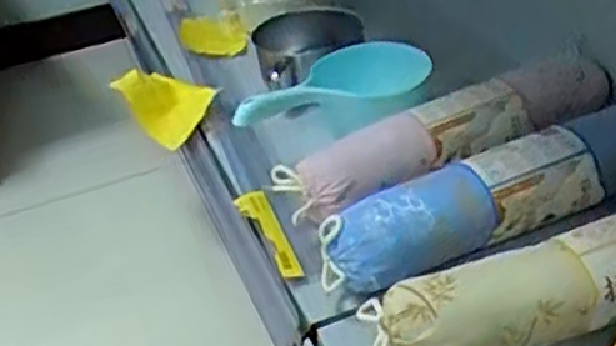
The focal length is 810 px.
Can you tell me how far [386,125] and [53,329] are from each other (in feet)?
2.721

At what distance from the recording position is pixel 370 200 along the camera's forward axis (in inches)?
27.75

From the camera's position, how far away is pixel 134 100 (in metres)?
1.083

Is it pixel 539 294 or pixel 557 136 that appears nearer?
pixel 539 294

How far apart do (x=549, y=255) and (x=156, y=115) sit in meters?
0.618

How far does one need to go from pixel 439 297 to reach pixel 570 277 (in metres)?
0.103

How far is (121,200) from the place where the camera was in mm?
1249

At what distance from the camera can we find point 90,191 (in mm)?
1233

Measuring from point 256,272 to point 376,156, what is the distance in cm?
50.6

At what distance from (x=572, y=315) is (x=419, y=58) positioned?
0.472 metres

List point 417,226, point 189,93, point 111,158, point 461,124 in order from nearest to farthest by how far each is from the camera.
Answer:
point 417,226
point 461,124
point 189,93
point 111,158

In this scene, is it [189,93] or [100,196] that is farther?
[100,196]

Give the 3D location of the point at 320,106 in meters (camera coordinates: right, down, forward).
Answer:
(0.015, -0.077, 0.935)

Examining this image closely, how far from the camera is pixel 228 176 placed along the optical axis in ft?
3.675

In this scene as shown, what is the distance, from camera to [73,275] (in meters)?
1.330

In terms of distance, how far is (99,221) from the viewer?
127.2 cm

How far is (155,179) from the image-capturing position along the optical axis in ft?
3.929

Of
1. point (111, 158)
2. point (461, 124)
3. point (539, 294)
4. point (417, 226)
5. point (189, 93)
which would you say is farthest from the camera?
point (111, 158)

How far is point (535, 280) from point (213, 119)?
20.84 inches

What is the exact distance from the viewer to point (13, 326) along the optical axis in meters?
1.333

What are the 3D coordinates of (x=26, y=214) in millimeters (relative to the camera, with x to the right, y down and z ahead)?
(-426, 62, 1242)

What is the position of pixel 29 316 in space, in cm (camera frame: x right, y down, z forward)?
(-45.6, 23.5, 134.3)

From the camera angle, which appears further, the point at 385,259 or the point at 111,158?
the point at 111,158
